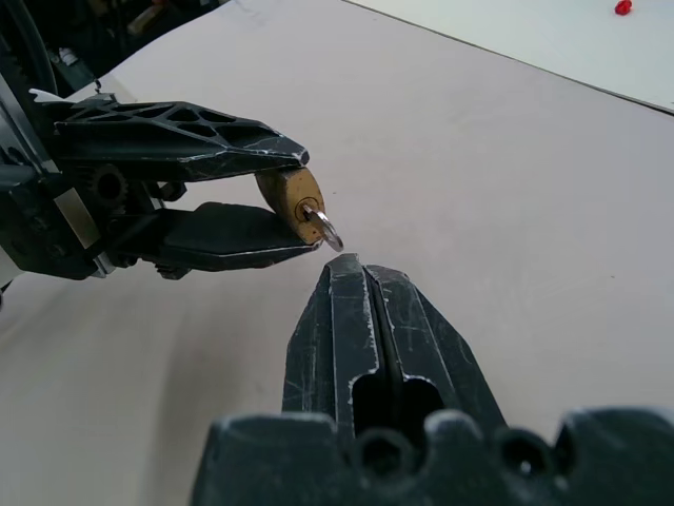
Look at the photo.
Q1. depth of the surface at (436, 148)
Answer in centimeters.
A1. 25.5 centimeters

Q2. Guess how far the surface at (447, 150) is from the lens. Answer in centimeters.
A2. 25.1 centimeters

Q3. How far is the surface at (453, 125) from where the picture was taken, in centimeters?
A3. 26.4 centimeters

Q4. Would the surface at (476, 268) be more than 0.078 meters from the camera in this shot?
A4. Yes

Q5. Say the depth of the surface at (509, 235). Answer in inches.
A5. 7.9 inches

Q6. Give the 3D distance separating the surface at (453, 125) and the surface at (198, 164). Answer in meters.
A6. 0.197 meters

